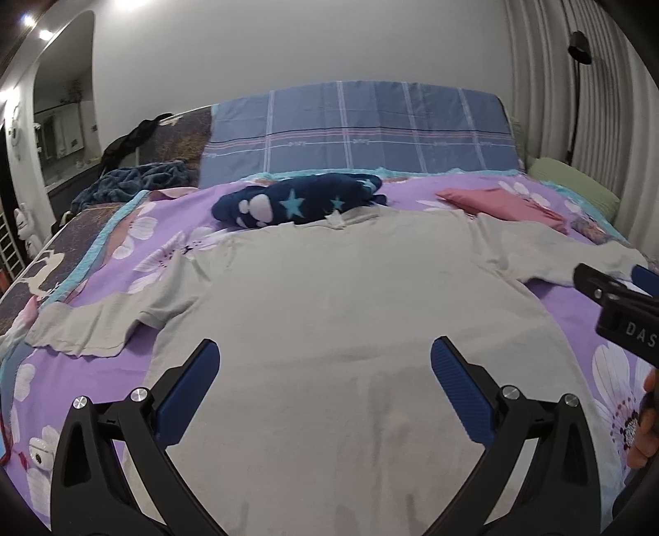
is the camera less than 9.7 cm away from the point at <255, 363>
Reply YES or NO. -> NO
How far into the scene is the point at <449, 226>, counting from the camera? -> Around 38.7 cm
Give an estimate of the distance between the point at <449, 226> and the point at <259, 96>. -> Around 103.6 cm
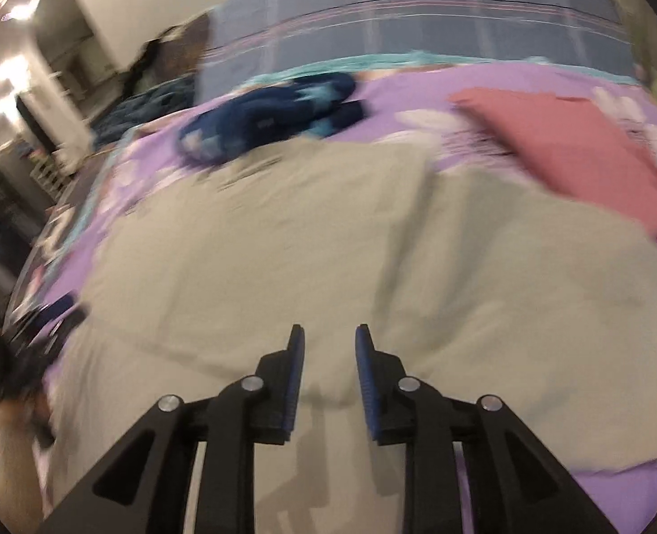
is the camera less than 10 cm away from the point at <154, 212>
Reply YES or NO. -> NO
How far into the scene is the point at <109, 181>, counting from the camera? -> Around 54.9 cm
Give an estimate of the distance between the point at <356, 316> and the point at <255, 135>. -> Around 23.2 cm
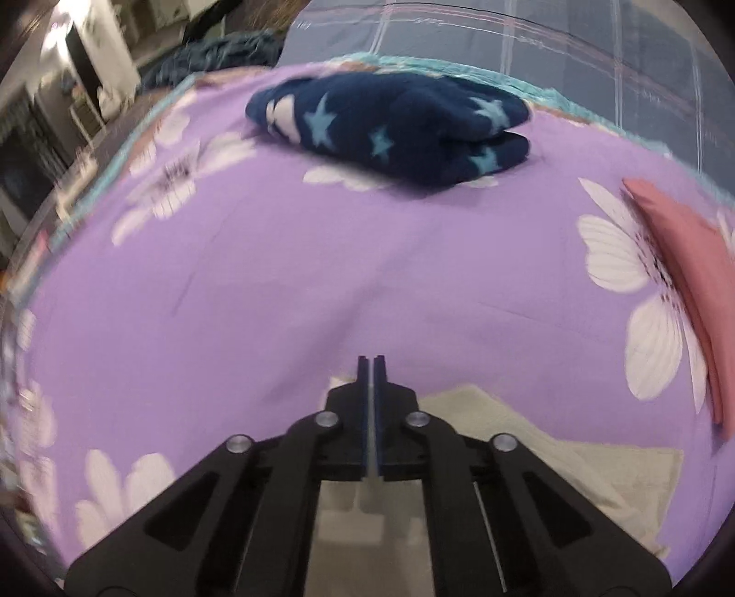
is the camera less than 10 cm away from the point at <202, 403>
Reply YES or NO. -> NO
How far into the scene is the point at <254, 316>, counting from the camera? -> Around 16.1 cm
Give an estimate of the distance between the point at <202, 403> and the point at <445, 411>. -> Around 13.5 cm
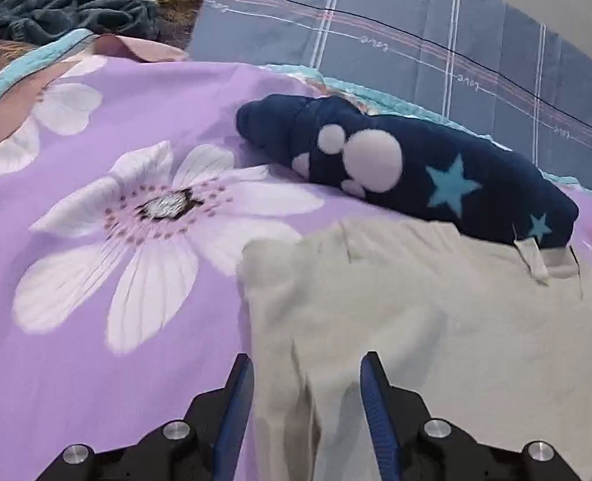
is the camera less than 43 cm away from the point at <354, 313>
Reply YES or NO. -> YES
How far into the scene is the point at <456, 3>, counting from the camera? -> Around 71.8 cm
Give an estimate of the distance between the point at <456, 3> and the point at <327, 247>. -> Around 90.9 cm
